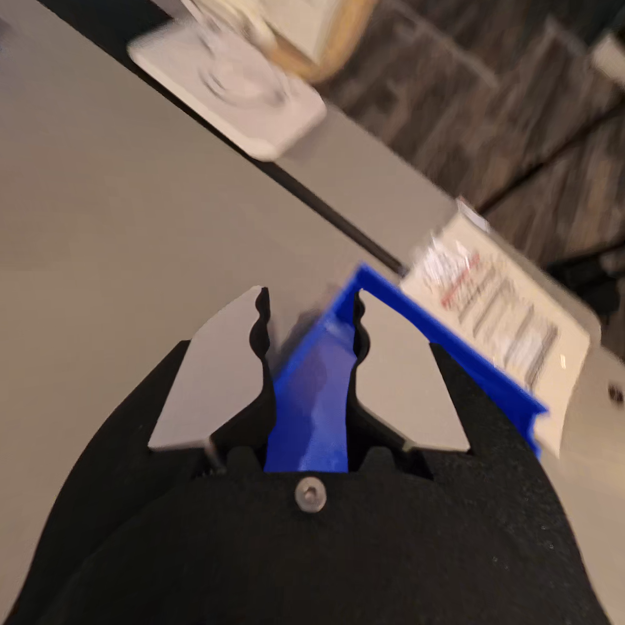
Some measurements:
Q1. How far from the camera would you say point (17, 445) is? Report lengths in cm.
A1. Its depth is about 21.8 cm.

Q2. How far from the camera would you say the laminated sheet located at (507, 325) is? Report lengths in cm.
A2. Its depth is about 37.8 cm.

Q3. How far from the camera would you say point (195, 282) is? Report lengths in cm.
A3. Its depth is about 29.0 cm.

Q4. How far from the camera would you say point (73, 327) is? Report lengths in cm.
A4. Its depth is about 25.1 cm.

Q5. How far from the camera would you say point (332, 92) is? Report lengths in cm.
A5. Its depth is about 145.8 cm.

